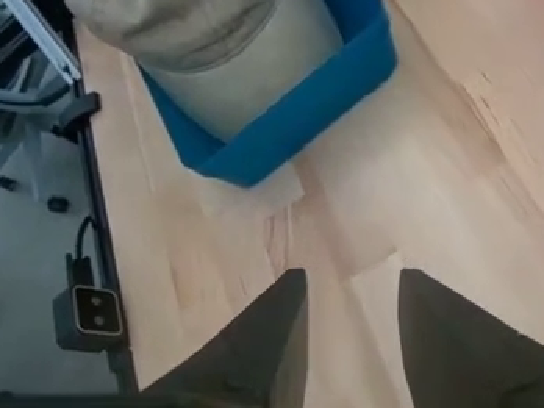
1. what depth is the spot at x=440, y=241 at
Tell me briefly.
Estimated at 0.336 m.
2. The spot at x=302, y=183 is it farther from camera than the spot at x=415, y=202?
Yep
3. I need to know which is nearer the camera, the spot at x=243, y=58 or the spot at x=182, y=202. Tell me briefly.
The spot at x=243, y=58, by the look of it.
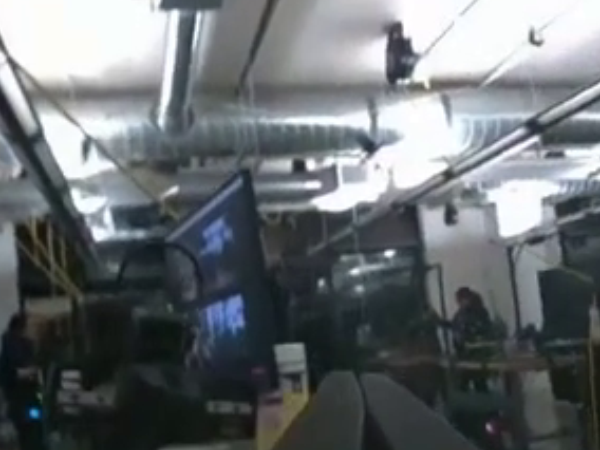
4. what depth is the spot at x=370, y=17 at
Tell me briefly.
Estimated at 4.375 m.
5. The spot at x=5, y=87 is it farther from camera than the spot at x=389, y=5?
Nope
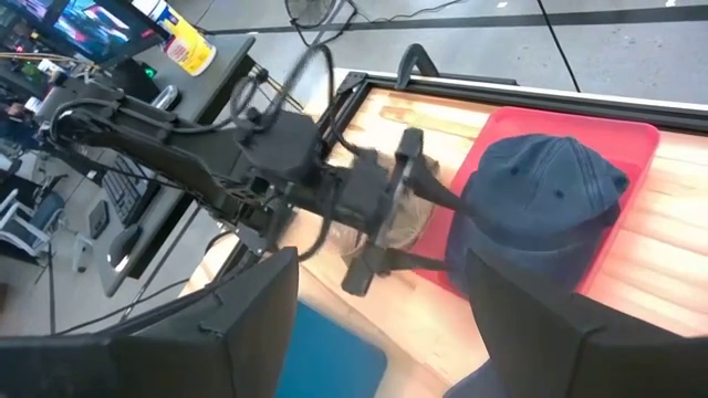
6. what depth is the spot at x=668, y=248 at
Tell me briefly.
Estimated at 0.367 m.
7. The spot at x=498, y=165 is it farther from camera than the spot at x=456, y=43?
Nope
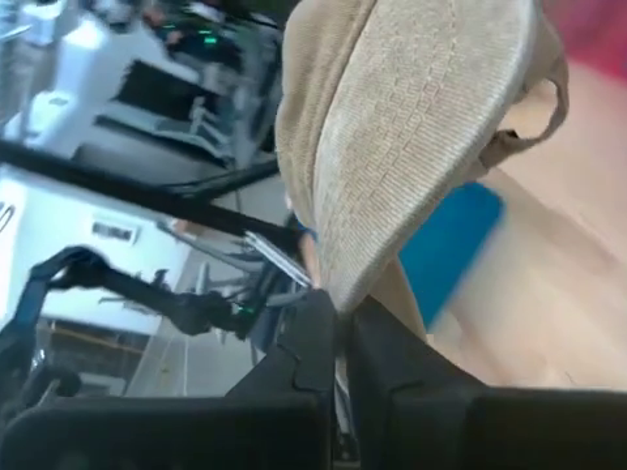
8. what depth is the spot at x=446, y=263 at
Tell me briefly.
Estimated at 0.460 m.
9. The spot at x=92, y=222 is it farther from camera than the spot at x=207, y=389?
Yep
